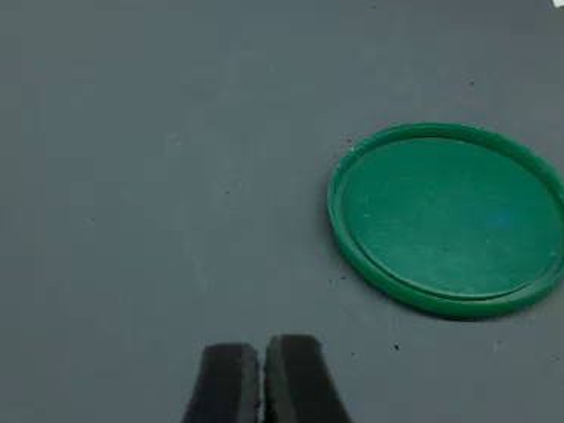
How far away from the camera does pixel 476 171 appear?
0.35 m

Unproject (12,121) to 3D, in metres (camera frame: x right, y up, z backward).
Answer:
(-0.108, 0.036, -0.364)

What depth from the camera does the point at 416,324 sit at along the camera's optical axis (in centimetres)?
30.4

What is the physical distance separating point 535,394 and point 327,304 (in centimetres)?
6.8

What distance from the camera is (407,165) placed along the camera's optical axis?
1.143 ft

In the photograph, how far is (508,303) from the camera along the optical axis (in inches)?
12.03

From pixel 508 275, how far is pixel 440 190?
4.2 centimetres

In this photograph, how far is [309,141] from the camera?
1.185ft

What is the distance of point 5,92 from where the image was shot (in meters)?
0.38

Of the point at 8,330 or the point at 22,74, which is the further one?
the point at 22,74

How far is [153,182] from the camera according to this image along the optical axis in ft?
1.13

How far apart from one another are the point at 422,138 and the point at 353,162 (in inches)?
1.20

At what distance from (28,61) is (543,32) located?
0.733ft

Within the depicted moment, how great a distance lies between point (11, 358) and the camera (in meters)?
0.29

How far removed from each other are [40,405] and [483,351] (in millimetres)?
137

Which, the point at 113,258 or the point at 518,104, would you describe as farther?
the point at 518,104

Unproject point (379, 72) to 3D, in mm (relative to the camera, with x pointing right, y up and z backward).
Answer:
(41, 58, -390)

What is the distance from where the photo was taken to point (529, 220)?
33.1cm

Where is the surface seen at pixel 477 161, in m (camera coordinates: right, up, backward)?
(0.072, 0.019, -0.351)

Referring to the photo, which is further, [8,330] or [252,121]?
[252,121]

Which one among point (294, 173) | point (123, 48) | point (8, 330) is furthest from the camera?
point (123, 48)

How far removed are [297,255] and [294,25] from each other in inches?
5.28

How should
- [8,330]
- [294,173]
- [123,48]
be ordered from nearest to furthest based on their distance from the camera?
[8,330] → [294,173] → [123,48]
